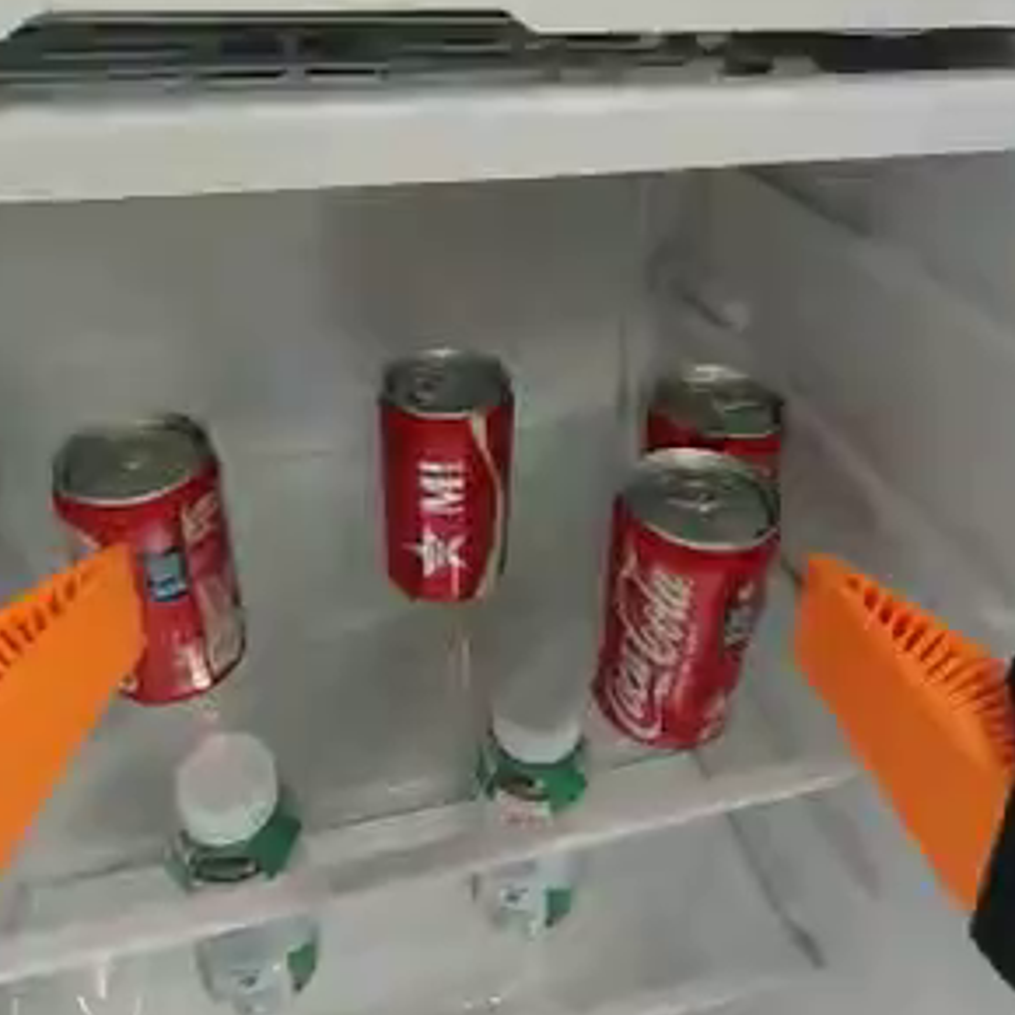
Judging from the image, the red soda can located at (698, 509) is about eleven centimetres long.
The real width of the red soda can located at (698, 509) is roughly five centimetres.
